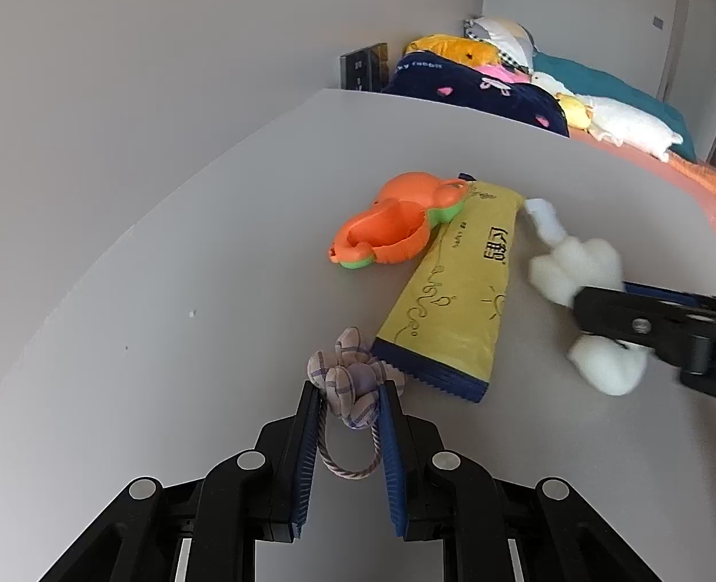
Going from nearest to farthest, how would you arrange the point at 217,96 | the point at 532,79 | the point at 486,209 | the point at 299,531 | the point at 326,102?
the point at 299,531, the point at 486,209, the point at 217,96, the point at 326,102, the point at 532,79

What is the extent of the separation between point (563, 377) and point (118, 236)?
27.4 centimetres

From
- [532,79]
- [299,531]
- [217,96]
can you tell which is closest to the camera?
[299,531]

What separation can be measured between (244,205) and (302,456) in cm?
18.1

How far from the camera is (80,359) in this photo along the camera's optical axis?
0.452 feet

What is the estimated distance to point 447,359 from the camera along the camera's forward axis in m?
0.127

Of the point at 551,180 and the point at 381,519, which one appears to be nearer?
the point at 381,519

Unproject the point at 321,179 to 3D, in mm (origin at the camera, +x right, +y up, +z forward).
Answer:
(-25, 78, 239)

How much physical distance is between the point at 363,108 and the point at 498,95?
22.5cm

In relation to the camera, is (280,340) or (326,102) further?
(326,102)

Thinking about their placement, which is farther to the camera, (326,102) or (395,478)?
(326,102)

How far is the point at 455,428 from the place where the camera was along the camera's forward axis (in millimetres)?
122

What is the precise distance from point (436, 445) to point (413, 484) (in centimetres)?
1.6

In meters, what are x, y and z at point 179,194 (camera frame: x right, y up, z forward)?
(-0.132, 0.074, 0.235)

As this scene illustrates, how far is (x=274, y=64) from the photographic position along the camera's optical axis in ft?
0.959

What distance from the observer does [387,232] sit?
0.168 meters

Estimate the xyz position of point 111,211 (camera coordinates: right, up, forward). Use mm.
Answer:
(-162, 55, 189)

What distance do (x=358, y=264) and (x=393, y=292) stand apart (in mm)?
21

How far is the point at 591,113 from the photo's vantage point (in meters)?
1.091

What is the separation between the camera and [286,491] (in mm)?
67

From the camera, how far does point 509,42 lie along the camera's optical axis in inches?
50.44

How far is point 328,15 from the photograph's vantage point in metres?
0.335
